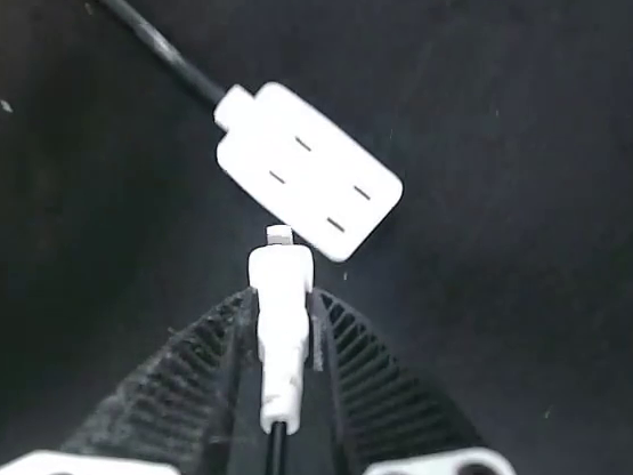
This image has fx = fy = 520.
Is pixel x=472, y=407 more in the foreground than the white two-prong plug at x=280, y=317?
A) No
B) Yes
A
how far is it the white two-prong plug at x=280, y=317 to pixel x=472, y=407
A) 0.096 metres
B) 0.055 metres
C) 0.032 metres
A
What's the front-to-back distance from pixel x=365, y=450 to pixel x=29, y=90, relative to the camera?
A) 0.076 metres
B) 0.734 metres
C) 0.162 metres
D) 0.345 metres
A
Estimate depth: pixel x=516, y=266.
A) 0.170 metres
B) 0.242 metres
A
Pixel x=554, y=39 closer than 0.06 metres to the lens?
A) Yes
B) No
B
